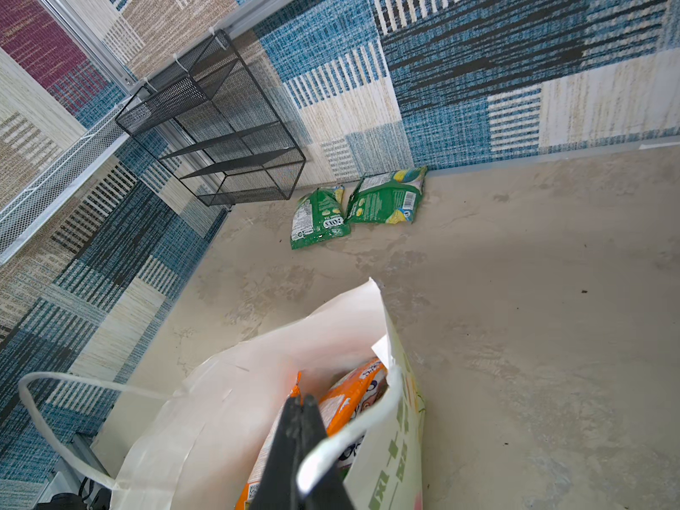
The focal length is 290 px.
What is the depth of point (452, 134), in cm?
54.9
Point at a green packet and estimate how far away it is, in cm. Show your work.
Position in the image: (387, 195)
Edge pixels: (349, 200), (422, 193)
Apparent span = √((422 − 349)² + (200 − 193)²) = 73 px
True span ≈ 14.7 cm
Distance from the camera = focal length × true span / apparent span = 290 × 14.7 / 73 = 58.4 cm
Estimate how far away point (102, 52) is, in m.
0.711
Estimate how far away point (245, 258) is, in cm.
75.6
